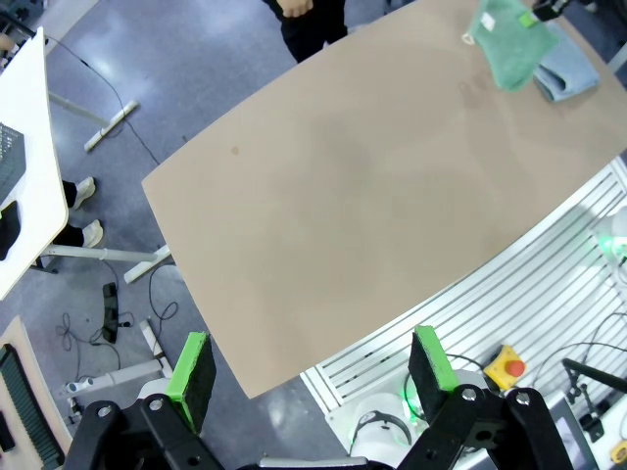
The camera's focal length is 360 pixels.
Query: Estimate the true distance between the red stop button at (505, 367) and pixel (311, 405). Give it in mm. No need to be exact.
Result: 1121 millimetres.
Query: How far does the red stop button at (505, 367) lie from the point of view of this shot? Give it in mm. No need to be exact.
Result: 675 millimetres.
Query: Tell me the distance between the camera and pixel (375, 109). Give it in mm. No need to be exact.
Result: 724 millimetres.
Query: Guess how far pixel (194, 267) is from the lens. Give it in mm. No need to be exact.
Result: 778 millimetres.
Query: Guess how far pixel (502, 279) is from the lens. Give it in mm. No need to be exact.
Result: 759 millimetres.
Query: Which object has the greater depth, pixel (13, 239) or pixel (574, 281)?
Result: Pixel (13, 239).
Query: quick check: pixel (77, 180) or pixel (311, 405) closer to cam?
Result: Pixel (311, 405).
